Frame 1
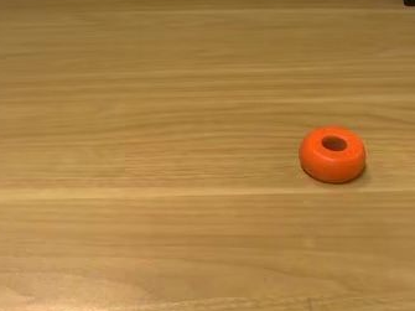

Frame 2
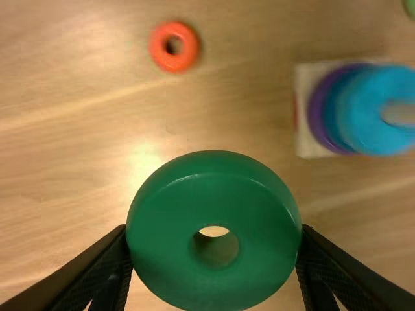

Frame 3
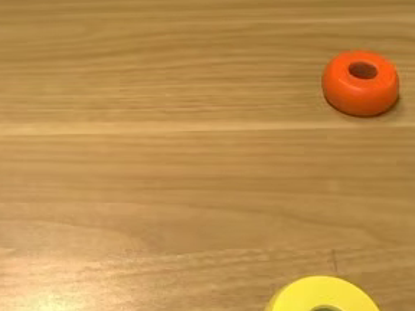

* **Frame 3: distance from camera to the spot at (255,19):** 39.0 centimetres.
